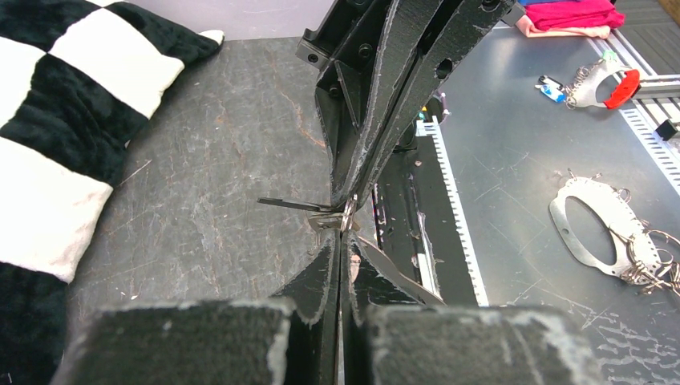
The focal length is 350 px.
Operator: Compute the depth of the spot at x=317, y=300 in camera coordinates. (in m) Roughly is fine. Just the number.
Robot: 0.08
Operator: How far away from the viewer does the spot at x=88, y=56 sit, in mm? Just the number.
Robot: 511
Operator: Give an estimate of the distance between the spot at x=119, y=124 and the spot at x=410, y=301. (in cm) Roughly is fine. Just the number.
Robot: 60
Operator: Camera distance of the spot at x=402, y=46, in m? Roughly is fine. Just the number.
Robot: 0.15
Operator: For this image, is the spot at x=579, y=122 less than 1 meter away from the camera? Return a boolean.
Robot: true
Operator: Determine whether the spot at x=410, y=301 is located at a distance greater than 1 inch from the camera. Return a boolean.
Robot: true
